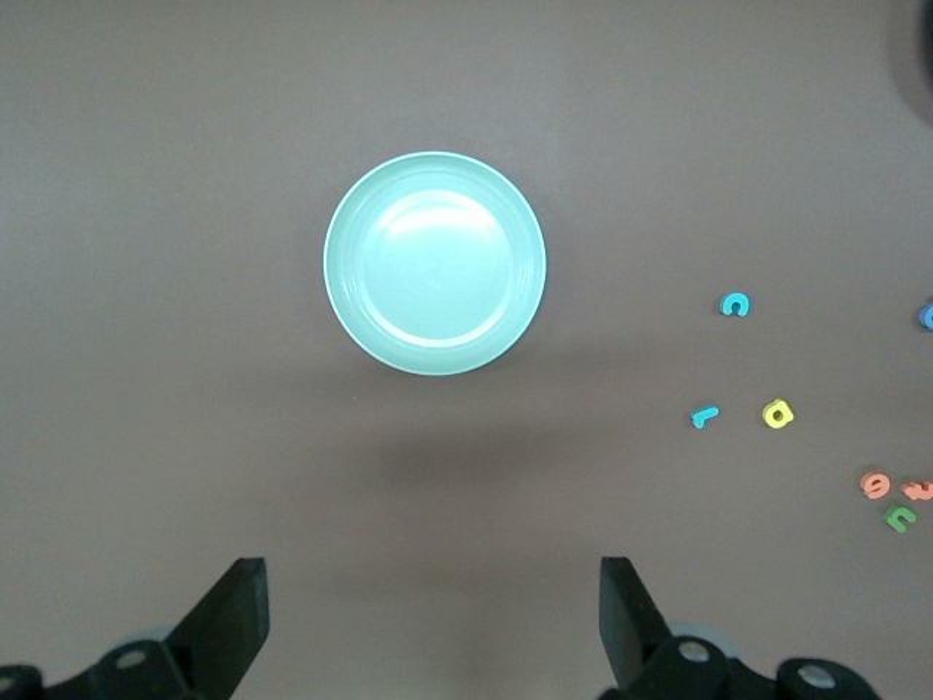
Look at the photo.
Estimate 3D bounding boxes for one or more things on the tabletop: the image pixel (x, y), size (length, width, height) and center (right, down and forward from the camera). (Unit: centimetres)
turquoise plate: [435, 263]; [19.3, 19.2, 2.2]; [-2.8, -7.6, 51.8] cm

